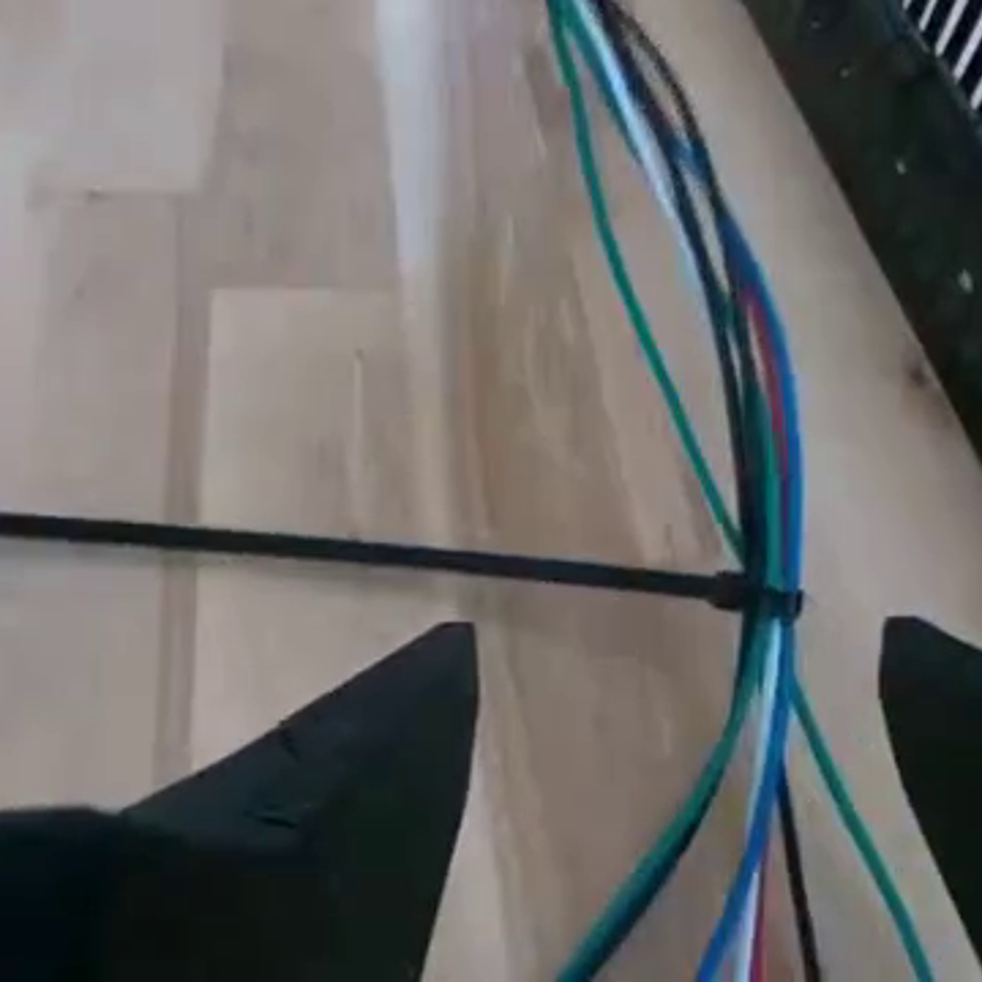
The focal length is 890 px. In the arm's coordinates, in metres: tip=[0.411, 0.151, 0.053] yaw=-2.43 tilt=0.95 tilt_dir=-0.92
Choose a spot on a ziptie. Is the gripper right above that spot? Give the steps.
Ziptie: at (214, 541)
Where the gripper would land: (621, 783)
Gap right in the picture ~ -0.080 m
Gap up in the picture ~ 0.042 m
Picture right, in the arm's axes = (cos(yaw), sin(yaw)) = (cos(-2.43), sin(-2.43)) = (-0.757, -0.653)
Picture up, in the arm's axes = (-sin(yaw), cos(yaw)) = (0.653, -0.757)
Move = gap right * picture right + gap up * picture up = -0.080 * (-0.757, -0.653) + 0.042 * (0.653, -0.757) = (0.088, 0.020) m
Target = tip + move = (0.411, 0.151) + (0.088, 0.020) = (0.499, 0.171) m
Distance to move = sqrt(0.088**2 + 0.020**2) = 0.090 m
Lined up (within 0.02 m)? 0.090 >= 0.02, so no
